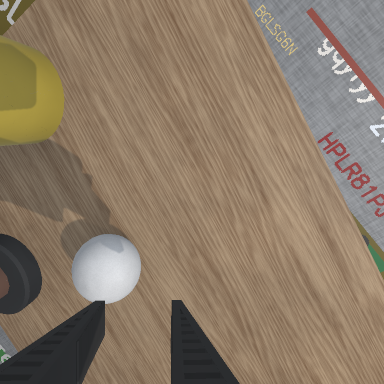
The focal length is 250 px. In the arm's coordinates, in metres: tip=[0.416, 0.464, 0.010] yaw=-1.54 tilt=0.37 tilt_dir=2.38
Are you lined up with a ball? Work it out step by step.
Ball: pixel (106, 268)
Spot straight below the gripper: (184, 235)
Error right in the picture ≈ -0.048 m
Error up in the picture ≈ -0.010 m
Picture right, in the arm's axes = (cos(yaw), sin(yaw)) = (cos(-1.54), sin(-1.54)) = (0.031, -1.000)
Picture up, in the arm's axes = (-sin(yaw), cos(yaw)) = (1.000, 0.031)
Move = error right · picture right + error up · picture up = -0.048 · (0.031, -1.000) + (-0.010) · (1.000, 0.031) = (-0.011, 0.048) m
Target = tip + move = (0.416, 0.464) + (-0.011, 0.048) = (0.405, 0.512) m
Distance to move = √((-0.011)² + 0.048²) = 0.049 m
Lined up (within 0.02 m)? 0.049 ≥ 0.02, so no
